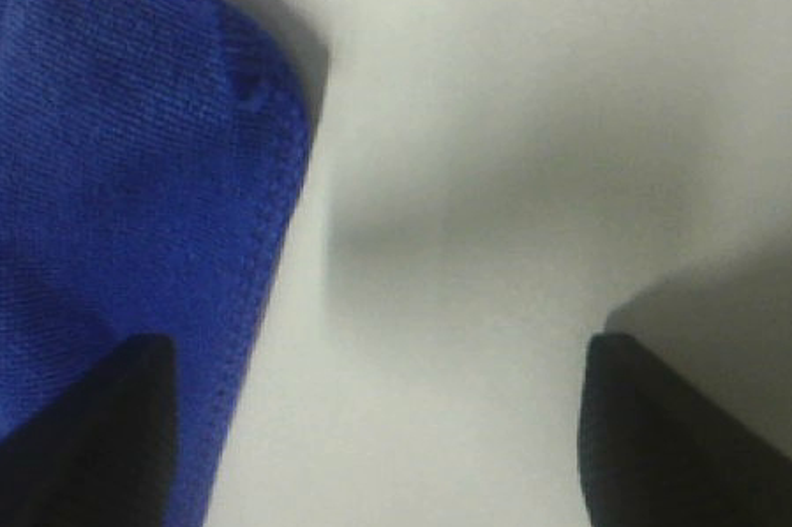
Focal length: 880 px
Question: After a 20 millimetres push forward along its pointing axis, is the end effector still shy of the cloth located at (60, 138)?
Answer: Yes

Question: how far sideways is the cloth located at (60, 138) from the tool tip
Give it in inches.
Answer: Around 2.3 inches to the left.

